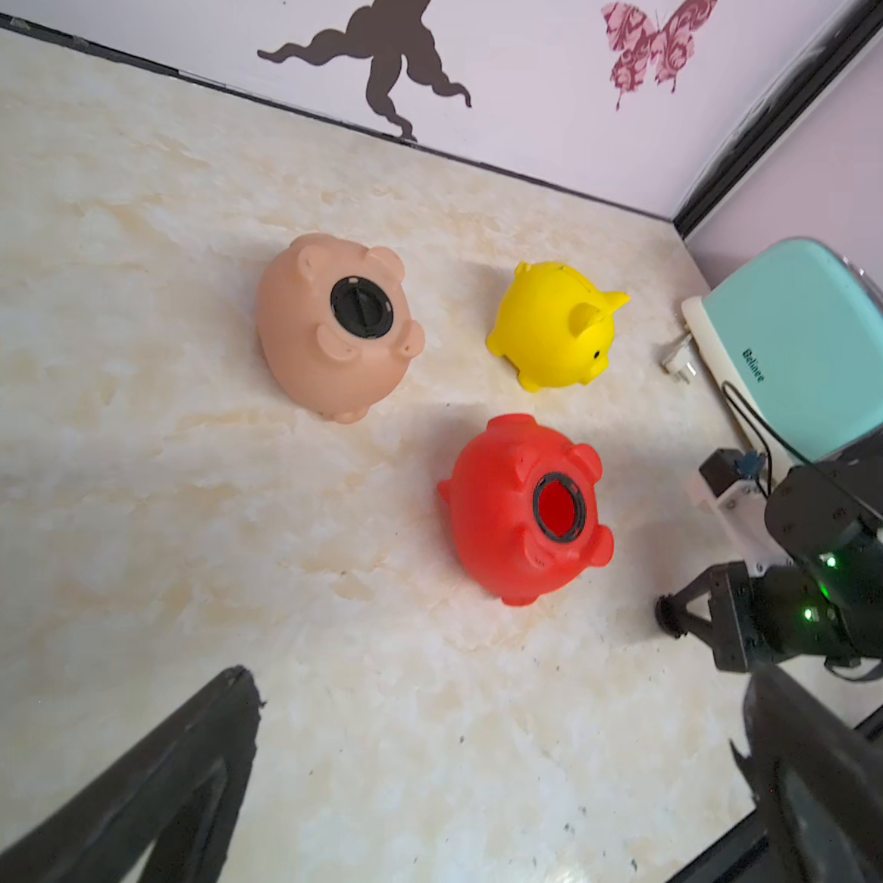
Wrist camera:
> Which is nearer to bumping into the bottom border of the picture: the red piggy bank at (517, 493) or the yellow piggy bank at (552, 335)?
The red piggy bank.
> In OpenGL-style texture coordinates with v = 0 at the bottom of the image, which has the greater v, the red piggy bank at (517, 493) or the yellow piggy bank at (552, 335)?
The yellow piggy bank.
